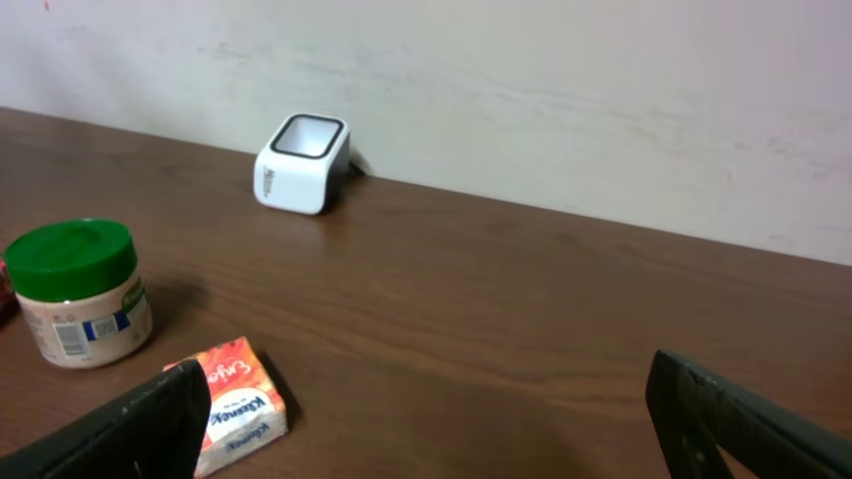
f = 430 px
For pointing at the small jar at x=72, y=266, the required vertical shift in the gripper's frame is down.
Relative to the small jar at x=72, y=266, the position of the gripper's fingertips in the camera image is lower.
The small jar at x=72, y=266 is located 0.26 m from the end effector's fingertips.
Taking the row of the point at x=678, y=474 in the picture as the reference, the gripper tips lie above it.
